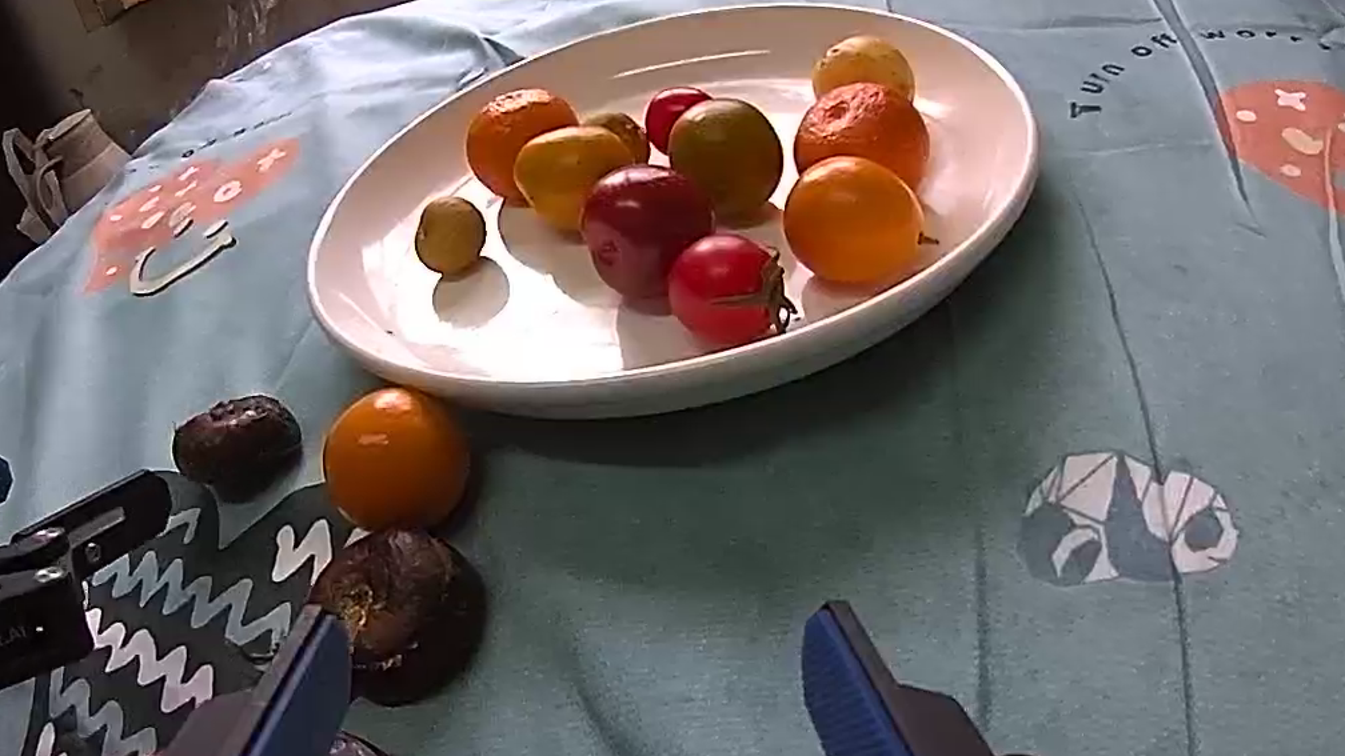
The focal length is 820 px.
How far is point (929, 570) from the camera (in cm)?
16.2
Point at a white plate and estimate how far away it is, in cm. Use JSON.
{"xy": [529, 335], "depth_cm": 25.8}
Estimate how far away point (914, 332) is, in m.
0.211
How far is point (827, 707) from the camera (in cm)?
10.5
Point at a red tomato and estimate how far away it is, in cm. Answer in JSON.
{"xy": [722, 286], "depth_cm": 20.6}
